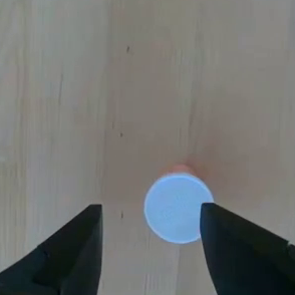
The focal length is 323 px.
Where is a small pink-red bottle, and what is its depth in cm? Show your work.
Pixel: (178, 207)
Endpoints: (153, 231), (205, 184)
Size in the image = sqrt((205 - 153)**2 + (231 - 184)**2) = 70 px
True size ~ 2.7 cm
Distance = focal length * true size / size in the image = 323 * 2.7 / 70 = 12.5 cm
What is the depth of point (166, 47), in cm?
17.4
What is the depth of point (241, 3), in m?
0.165
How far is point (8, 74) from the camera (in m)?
0.192
